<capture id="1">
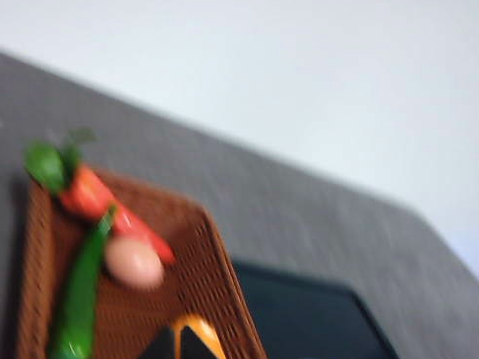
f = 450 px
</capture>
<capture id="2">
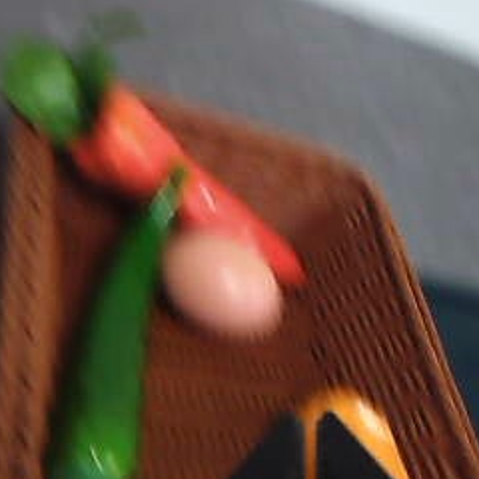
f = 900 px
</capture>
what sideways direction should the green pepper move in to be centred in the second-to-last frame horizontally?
right

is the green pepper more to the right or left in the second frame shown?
left

